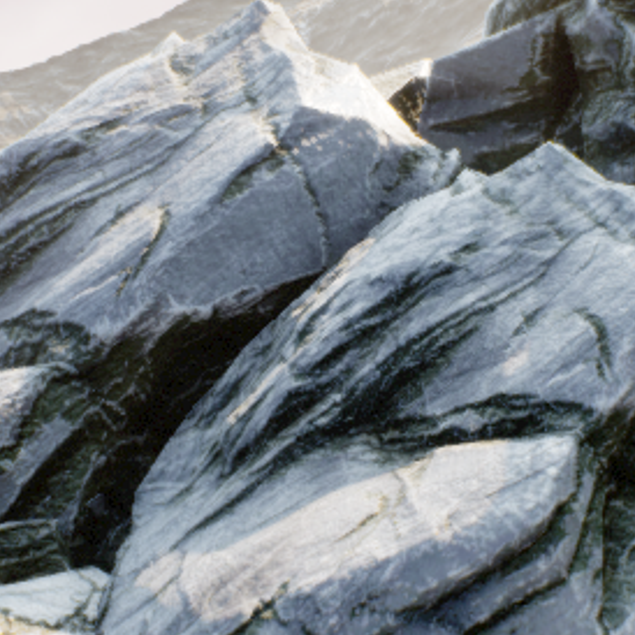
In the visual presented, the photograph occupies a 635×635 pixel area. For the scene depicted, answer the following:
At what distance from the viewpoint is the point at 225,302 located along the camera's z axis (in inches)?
371

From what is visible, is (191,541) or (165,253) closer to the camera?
(191,541)

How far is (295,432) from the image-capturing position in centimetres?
726

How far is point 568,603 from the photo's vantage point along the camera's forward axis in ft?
15.3

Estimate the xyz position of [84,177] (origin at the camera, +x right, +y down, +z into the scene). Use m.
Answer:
(-4.19, -2.57, 13.14)

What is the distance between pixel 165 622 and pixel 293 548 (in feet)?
4.09

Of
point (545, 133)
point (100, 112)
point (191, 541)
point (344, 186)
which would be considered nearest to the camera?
point (191, 541)

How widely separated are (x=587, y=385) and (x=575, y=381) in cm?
13

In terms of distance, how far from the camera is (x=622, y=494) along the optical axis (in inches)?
216

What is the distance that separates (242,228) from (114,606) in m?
4.76

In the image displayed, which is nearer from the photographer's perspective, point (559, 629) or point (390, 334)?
point (559, 629)

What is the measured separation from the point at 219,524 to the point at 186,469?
1725 mm

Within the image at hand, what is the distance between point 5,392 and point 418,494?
5.27m

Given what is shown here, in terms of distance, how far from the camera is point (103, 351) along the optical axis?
914cm

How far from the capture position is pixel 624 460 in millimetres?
5540

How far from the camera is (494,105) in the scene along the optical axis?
43.3 feet

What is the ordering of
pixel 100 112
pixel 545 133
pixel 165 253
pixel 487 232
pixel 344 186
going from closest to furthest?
pixel 487 232, pixel 165 253, pixel 344 186, pixel 545 133, pixel 100 112

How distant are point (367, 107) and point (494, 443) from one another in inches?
278

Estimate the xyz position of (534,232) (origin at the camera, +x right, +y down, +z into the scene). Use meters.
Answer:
(2.14, -0.86, 7.30)

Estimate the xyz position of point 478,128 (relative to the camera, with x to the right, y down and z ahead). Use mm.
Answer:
(3007, -3579, 13665)

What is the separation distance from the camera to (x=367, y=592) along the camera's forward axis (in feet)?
16.2

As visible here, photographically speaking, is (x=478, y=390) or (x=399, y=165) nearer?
(x=478, y=390)

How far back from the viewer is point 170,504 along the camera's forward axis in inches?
331
